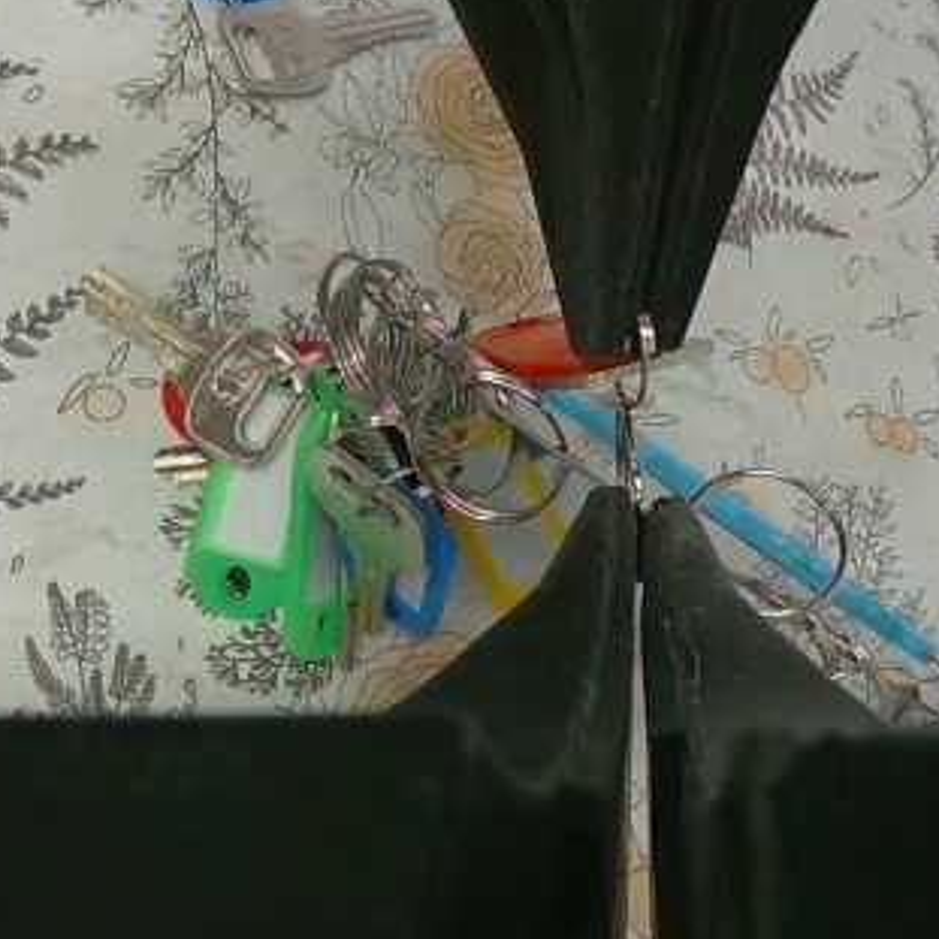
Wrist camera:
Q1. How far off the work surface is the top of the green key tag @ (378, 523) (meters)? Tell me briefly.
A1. It reaches 0.046 m.

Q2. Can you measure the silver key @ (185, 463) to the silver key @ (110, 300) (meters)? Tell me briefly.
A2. roughly 0.035 m

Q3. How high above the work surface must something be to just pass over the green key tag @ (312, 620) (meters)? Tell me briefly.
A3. It reaches 0.023 m.

